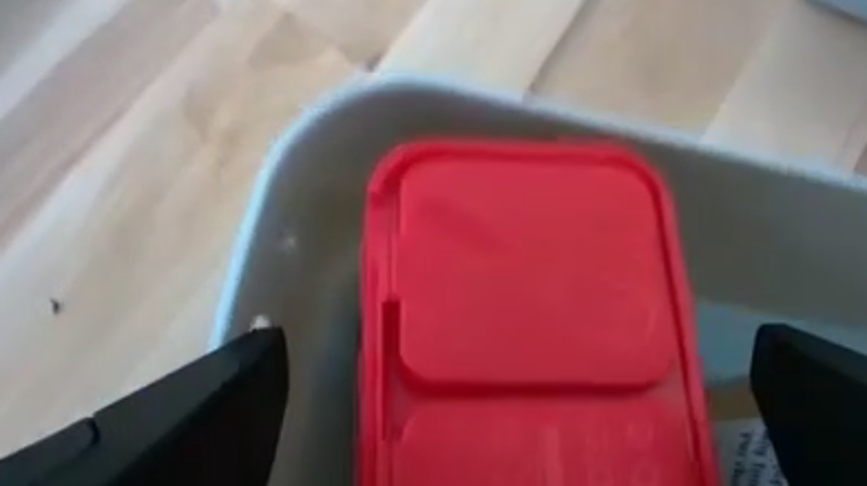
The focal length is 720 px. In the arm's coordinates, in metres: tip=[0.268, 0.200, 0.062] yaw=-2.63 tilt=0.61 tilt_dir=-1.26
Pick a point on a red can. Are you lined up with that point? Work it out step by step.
Red can: at (531, 376)
Going straight down, the gripper lands at: (523, 354)
Gap right in the picture ≈ -0.002 m
Gap up in the picture ≈ -0.004 m
Picture right, in the arm's axes = (cos(yaw), sin(yaw)) = (cos(-2.63), sin(-2.63)) = (-0.872, -0.490)
Picture up, in the arm's axes = (-sin(yaw), cos(yaw)) = (0.490, -0.872)
Move = gap right · picture right + gap up · picture up = -0.002 · (-0.872, -0.490) + (-0.004) · (0.490, -0.872) = (0.000, 0.004) m
Target = tip + move = (0.268, 0.200) + (0.000, 0.004) = (0.268, 0.204) m
Length of the move = √(0.000² + 0.004²) = 0.004 m
Lined up (within 0.02 m)? 0.004 < 0.02, so yes
